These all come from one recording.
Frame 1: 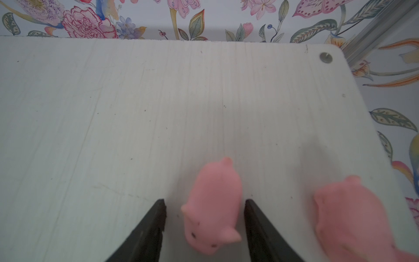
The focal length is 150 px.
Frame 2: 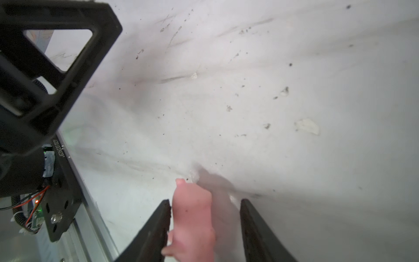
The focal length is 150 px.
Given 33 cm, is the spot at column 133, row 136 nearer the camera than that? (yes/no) Yes.
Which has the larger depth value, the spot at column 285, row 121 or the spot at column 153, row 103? The spot at column 153, row 103.
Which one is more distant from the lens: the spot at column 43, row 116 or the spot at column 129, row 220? The spot at column 129, row 220.
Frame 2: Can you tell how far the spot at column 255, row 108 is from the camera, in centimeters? Approx. 10 cm.
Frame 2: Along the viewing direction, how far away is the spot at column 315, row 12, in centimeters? Approx. 10 cm.
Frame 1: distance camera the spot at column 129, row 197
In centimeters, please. Approx. 10 cm.
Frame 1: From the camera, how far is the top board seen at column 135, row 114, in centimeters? Approx. 13 cm.
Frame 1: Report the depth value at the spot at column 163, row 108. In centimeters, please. Approx. 13 cm.
